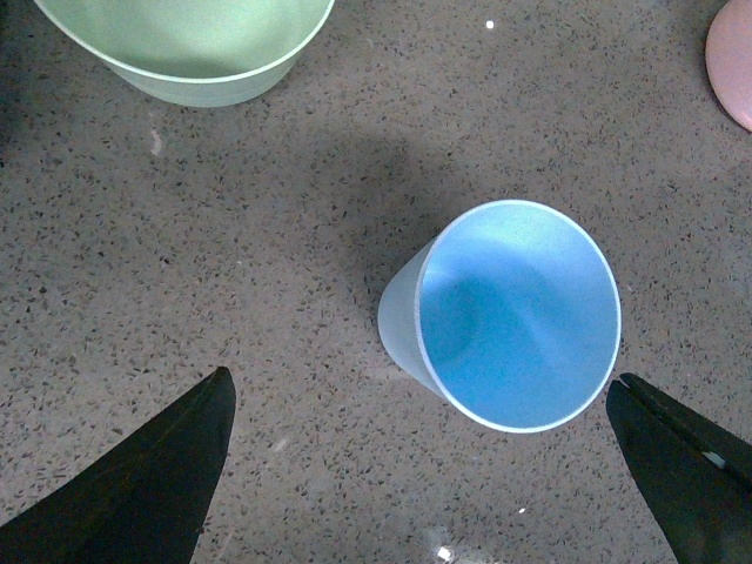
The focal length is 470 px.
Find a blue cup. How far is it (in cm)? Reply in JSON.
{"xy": [529, 347], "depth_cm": 19.4}
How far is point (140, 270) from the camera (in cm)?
19.9
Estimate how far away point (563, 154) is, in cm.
26.9
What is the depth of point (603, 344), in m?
0.161
